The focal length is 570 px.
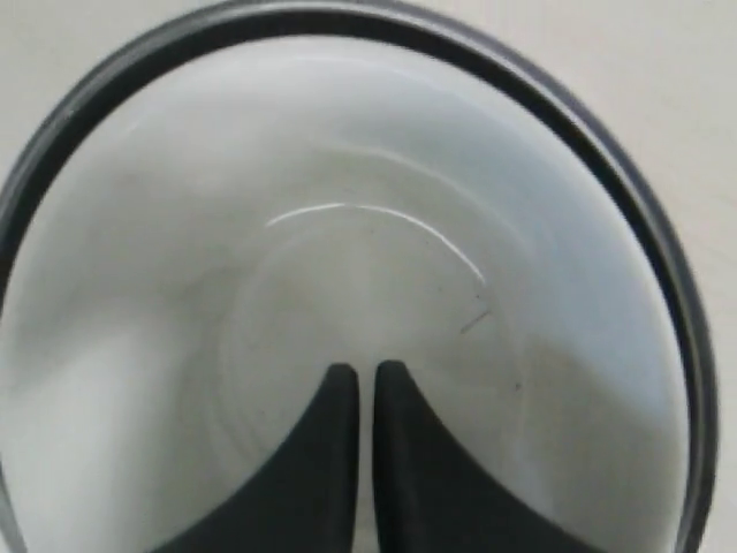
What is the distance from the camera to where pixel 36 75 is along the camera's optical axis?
22.1 cm

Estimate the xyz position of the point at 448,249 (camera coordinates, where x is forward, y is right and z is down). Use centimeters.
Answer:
(16.0, 2.3, -0.1)

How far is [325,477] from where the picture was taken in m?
0.076

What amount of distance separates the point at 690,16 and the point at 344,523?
0.534ft

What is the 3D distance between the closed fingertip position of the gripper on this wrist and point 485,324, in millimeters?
53

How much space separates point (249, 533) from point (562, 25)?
16.1cm

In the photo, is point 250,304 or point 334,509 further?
point 250,304

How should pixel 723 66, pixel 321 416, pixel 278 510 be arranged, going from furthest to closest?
1. pixel 723 66
2. pixel 321 416
3. pixel 278 510

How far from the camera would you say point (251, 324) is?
0.165 metres

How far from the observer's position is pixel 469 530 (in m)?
0.063

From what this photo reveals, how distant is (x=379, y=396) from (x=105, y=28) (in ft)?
0.607

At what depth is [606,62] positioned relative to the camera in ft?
0.544

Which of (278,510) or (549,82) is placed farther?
(549,82)

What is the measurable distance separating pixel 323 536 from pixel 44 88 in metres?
0.219

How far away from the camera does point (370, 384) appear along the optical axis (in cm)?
10.6

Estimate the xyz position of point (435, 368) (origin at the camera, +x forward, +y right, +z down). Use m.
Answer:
(0.161, 0.019, 0.033)

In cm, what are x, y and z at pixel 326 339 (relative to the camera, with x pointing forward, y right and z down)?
(16.3, -1.2, 2.5)

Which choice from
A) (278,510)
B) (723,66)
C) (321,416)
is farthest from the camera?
(723,66)

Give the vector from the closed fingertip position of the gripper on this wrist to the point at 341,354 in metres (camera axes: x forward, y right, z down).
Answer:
(0.043, -0.007, -0.002)

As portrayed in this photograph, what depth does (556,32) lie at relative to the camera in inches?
6.66

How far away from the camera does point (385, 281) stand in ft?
0.530

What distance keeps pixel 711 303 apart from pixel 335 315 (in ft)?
0.345

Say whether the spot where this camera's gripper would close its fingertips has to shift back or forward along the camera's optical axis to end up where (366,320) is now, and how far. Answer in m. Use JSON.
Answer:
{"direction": "forward", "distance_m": 0.042}

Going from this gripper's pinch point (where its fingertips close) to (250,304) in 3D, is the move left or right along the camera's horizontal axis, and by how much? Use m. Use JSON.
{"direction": "left", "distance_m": 0.033}

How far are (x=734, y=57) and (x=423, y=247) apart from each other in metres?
0.099

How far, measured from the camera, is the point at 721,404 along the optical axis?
0.160m

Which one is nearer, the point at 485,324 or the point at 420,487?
the point at 420,487
